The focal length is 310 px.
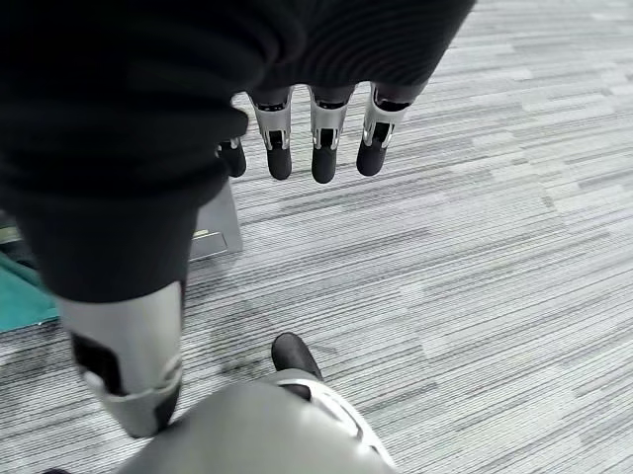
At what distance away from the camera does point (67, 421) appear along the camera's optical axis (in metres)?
0.492

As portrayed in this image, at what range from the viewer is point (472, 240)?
0.685m

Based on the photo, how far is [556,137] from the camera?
0.806 metres

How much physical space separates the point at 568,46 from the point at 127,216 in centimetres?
135.5

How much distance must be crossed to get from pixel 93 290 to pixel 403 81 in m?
0.084

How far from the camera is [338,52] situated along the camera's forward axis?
0.064m

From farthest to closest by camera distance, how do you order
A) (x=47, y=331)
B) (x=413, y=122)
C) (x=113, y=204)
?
(x=413, y=122) → (x=47, y=331) → (x=113, y=204)

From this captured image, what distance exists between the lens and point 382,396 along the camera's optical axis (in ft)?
1.865

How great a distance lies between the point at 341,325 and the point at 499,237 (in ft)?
1.357

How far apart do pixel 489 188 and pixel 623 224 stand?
13.91 inches

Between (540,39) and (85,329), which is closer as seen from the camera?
(85,329)

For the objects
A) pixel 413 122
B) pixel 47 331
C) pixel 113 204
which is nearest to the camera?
pixel 113 204

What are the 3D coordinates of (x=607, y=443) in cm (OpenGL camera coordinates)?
(58.5, -36.9, -58.0)

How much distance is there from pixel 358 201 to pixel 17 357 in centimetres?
67.8

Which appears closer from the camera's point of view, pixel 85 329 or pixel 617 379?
pixel 85 329

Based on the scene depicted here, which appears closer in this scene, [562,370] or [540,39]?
[562,370]

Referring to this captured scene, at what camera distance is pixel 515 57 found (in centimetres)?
87.7

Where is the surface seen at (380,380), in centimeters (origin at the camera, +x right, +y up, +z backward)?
(14.6, -24.0, -57.7)

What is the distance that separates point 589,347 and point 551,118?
585mm

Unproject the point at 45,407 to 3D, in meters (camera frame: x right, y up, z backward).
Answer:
(-0.404, -0.249, -0.494)

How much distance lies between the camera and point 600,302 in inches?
26.54

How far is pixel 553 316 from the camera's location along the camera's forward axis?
2.141 ft

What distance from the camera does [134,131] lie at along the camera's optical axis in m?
0.044
